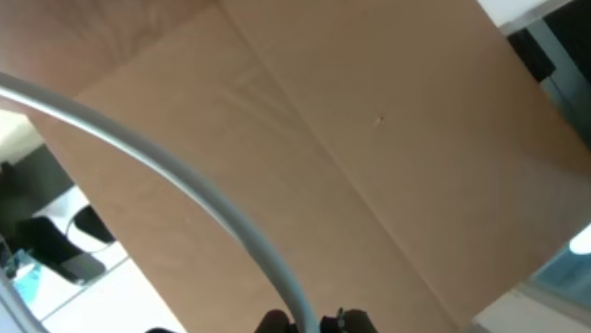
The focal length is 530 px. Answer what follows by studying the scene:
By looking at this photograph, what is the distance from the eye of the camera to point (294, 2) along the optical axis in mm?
996

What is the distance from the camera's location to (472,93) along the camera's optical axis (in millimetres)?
1002

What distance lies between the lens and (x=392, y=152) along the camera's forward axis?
1.00m

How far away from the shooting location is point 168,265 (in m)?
1.00

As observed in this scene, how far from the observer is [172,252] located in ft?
3.27

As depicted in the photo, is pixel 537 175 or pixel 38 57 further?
pixel 537 175

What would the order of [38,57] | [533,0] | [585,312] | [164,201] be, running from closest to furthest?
1. [38,57]
2. [533,0]
3. [164,201]
4. [585,312]

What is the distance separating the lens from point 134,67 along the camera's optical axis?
98.8 cm

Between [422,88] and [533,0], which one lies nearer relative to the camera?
[533,0]

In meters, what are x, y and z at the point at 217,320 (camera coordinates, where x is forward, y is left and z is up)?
(1.000, 0.143, -0.286)

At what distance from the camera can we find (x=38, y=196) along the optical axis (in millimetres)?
3569

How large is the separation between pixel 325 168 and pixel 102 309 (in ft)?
10.04

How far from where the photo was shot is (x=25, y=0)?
1.985 feet

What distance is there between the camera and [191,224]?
996mm

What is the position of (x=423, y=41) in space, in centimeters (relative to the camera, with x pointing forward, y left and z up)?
(100.1, -24.6, 24.0)

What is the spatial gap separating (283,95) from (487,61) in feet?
1.31

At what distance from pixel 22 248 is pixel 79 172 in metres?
2.94

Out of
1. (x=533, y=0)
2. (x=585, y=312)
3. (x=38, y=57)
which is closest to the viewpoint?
(x=38, y=57)

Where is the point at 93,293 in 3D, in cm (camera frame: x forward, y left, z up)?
(358.5, 133.2, -83.6)

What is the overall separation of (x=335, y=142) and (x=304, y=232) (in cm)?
17.7

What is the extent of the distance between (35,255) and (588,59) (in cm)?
352.6

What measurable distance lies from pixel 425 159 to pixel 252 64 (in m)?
0.37

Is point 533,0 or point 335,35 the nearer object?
point 533,0
